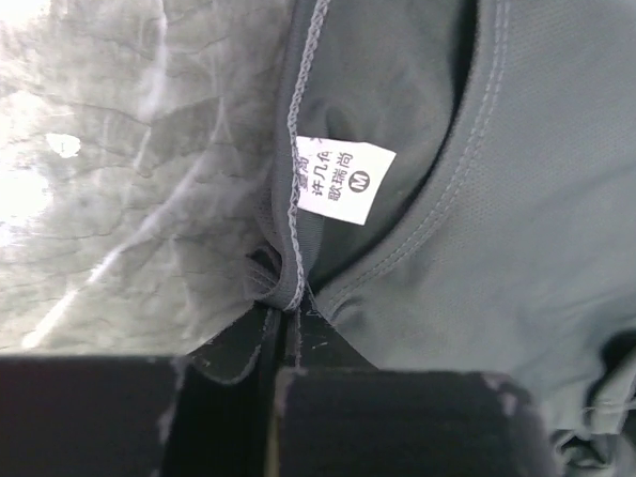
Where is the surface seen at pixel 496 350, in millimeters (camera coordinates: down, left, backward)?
(51, -82, -193)

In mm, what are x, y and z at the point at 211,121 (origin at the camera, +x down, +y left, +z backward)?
(-33, 31, -119)

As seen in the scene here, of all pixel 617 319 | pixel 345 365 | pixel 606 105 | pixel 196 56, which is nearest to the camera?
pixel 345 365

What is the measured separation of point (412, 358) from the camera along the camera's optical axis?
0.181m

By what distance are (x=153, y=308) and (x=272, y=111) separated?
7.5 centimetres

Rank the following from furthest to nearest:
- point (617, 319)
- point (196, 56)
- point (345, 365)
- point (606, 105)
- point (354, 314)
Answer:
point (617, 319) → point (354, 314) → point (606, 105) → point (196, 56) → point (345, 365)

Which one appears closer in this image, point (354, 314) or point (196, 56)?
point (196, 56)

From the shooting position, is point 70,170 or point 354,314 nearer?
point 70,170

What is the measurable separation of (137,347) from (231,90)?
0.092 metres

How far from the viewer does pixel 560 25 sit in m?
0.117

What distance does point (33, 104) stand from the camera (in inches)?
3.94

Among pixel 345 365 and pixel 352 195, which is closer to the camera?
pixel 345 365

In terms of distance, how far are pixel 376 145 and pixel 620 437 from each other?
0.307 meters

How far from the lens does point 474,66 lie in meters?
0.117

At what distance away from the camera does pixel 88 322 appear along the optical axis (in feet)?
0.431

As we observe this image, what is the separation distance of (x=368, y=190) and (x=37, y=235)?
96mm

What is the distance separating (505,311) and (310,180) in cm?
10.6

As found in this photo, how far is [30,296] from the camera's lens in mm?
121

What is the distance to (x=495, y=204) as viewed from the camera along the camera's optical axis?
0.137m

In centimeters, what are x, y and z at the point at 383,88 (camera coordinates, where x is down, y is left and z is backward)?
(-4.3, -1.9, -12.0)

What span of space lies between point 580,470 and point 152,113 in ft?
1.163

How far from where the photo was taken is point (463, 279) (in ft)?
0.514

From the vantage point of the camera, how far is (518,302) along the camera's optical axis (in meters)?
0.173
